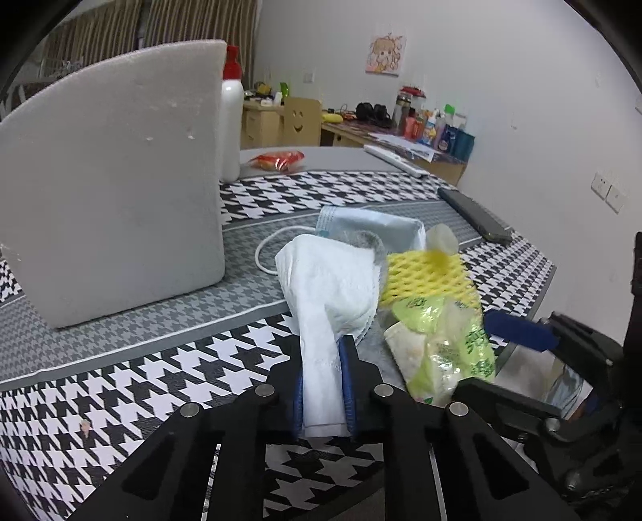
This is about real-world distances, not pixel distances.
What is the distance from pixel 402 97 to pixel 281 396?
1.31 m

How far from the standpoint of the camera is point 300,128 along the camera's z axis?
3.349 feet

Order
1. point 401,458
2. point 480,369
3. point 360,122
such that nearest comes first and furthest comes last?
point 401,458 < point 480,369 < point 360,122

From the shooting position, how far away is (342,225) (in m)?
0.19

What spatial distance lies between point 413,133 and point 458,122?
9.70 inches

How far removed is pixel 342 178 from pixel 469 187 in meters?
0.97

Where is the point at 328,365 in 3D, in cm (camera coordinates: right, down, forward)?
(0.2, 3.6, 9.9)

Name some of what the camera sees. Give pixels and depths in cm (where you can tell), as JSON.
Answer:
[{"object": "white tissue", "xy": [325, 289], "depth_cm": 12.1}, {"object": "checked worktop", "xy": [120, 385]}, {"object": "big white foam box", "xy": [112, 180]}]

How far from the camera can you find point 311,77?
163.3 cm

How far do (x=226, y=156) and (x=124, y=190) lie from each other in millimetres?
220

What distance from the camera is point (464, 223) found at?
33.7 centimetres

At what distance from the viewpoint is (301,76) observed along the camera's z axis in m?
1.73

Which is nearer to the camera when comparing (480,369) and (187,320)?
(480,369)

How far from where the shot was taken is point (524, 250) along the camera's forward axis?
33.1cm

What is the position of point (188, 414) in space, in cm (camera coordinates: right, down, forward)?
(-4.2, 4.2, 6.0)

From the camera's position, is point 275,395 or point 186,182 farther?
point 186,182

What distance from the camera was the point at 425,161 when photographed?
723 millimetres
